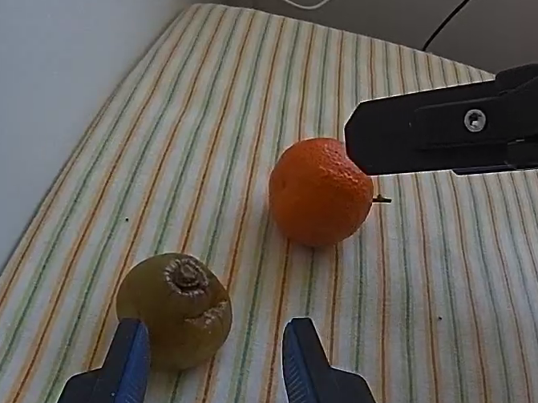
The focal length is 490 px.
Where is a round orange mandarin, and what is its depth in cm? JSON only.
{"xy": [320, 192], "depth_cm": 15.8}
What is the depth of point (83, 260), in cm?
16.4
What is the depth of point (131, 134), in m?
0.208
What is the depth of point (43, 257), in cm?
16.4
